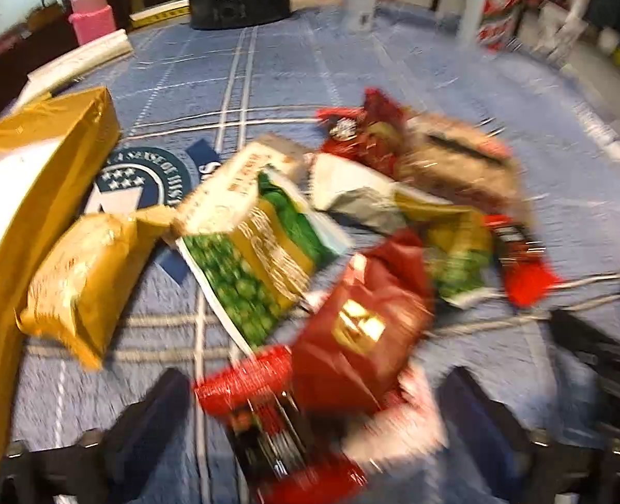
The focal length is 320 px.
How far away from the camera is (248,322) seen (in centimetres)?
11.6

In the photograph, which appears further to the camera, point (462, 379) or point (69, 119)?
point (69, 119)

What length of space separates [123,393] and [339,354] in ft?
0.305

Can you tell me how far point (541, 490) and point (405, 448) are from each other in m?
0.065

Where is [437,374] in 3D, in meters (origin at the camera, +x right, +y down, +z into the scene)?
(0.053, 0.050, 0.117)

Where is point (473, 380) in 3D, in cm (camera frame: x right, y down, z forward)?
(5.5, 4.2, 9.0)

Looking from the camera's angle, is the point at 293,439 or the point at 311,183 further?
the point at 311,183

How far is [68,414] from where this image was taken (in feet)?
0.313

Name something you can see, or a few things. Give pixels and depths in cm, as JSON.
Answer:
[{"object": "gold packet", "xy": [78, 275], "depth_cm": 10.0}, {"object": "dark red packet", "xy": [361, 333], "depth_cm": 8.2}]

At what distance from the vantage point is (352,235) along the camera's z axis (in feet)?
0.508

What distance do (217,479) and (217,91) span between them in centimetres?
26.3

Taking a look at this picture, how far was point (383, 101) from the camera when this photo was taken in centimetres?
18.7

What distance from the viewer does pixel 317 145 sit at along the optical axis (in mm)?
194

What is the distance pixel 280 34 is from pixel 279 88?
16.4 cm

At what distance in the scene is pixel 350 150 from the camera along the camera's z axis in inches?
6.08

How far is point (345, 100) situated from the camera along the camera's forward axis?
23.2 cm

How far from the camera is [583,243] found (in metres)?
0.168

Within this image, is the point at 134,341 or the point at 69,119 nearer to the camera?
the point at 134,341
